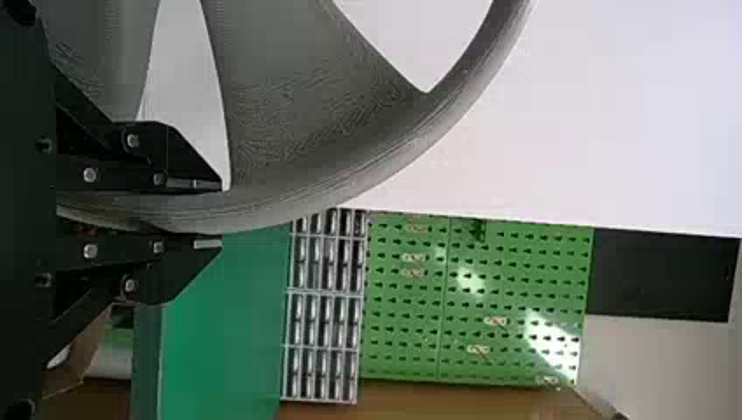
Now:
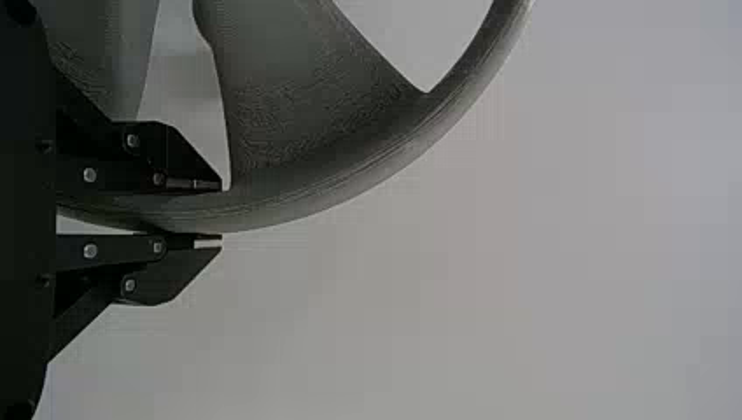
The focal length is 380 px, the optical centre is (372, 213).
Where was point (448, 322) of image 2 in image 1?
[502, 125]
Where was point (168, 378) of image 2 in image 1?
hidden
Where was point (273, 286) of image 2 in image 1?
hidden
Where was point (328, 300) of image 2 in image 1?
hidden
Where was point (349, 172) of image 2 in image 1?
moved
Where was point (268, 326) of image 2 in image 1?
hidden
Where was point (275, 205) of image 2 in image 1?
moved
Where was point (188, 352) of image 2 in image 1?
hidden
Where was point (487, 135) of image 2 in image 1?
out of view
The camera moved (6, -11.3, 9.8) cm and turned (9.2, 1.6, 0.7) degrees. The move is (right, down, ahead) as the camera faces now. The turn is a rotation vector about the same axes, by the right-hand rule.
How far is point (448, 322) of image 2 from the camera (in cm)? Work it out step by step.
In image 1: (502, 125)
Lens distortion: small
Without the rotation = (502, 125) rotated by (-9.2, -1.6, -0.7) degrees = (487, 187)
Shift in y = 187 - 322 = -135 px
Pixels from centre = 187 - 213 = -26 px
Depth = (focal length × move down - pixels from centre × move ahead) / shift = (380 × (-11.3) - (-26) × 9.8) / (-135) = (-4294 - (-254.8)) / (-135) = -4039.2 / (-135) = 29.9 cm
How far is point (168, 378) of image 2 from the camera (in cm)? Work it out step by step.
In image 1: hidden, so can't triangulate
Depth ≈ 27.6 cm
